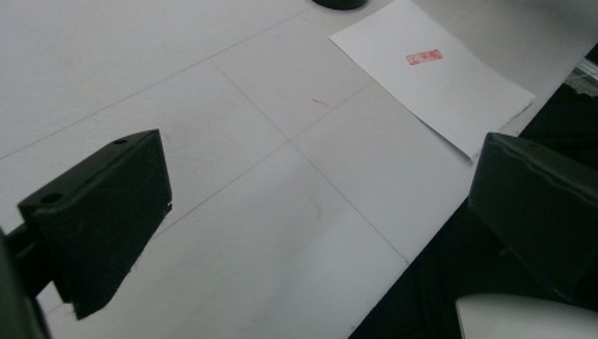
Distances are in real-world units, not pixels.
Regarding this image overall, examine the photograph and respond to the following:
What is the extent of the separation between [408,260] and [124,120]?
197 millimetres

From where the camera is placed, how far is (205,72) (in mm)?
223

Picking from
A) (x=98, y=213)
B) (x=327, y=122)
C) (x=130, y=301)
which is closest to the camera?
(x=98, y=213)

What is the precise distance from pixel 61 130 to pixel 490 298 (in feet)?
0.974

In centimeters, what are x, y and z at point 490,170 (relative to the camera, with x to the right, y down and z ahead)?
(4.9, 0.0, 7.9)

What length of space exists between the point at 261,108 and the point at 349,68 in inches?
3.26

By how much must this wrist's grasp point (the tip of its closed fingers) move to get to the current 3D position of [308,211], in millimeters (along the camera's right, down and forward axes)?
(1, 30, 79)

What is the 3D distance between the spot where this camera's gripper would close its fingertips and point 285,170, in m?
0.091

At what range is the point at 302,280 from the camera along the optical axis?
168 millimetres

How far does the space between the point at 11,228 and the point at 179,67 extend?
13.8cm

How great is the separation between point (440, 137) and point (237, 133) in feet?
0.489

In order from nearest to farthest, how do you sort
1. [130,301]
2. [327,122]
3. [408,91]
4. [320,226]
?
[130,301], [320,226], [327,122], [408,91]

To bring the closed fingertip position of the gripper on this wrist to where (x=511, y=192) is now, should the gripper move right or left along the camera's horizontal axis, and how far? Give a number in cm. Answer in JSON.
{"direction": "right", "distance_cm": 4.6}

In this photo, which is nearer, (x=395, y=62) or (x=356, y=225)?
(x=356, y=225)

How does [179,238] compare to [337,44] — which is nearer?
[179,238]

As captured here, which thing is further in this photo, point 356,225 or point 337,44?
point 337,44

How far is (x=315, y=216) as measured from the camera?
18.6 cm

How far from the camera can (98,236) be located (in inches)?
2.43

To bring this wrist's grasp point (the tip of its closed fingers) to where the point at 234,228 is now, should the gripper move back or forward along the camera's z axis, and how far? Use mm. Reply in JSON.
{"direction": "forward", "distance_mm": 68}

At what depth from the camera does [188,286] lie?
0.520 ft

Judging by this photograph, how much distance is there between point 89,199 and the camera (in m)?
0.059

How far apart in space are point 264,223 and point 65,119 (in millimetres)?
141

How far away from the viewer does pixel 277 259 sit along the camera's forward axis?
0.171m

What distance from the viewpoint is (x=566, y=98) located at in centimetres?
30.9

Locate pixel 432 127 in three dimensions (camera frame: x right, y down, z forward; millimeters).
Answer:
(101, -32, 231)

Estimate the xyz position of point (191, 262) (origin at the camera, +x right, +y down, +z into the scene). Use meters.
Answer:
(-0.058, 0.049, 0.164)

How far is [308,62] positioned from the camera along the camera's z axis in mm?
243
